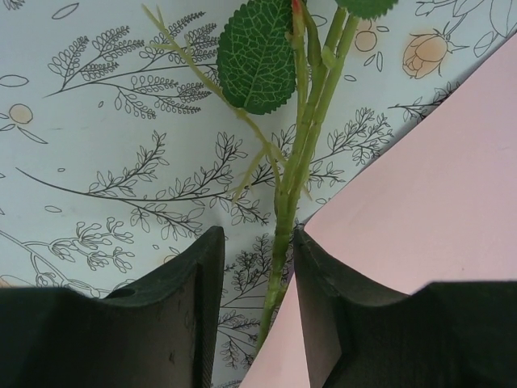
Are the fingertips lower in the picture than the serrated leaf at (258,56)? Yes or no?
Yes.

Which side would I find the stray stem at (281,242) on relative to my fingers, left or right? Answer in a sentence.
To line up with the stray stem at (281,242), the gripper must shift right.

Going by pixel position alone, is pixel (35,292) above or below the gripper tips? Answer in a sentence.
In the 2D image, pixel (35,292) is below the gripper tips.

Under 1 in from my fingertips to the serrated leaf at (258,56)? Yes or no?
No

